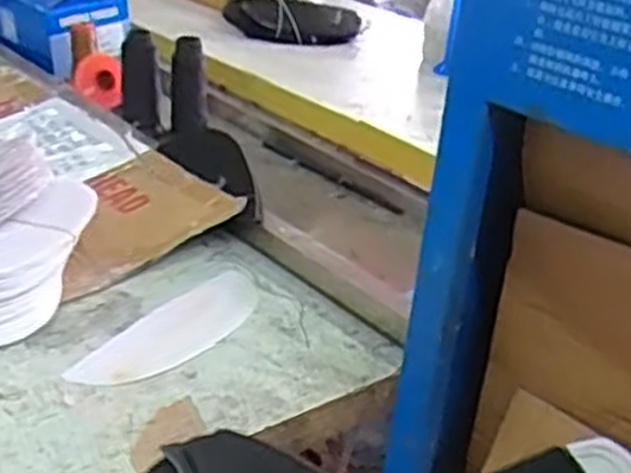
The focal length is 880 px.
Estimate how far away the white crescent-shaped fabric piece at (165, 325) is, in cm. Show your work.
Opposite edges: (66, 381), (251, 279)
Real span: about 18.0 cm
Span in pixels = sqrt((251 - 66)^2 + (381 - 279)^2) = 211 px
Depth = focal length * real span / span in pixels = 880 * 18.0 / 211 = 75.1 cm
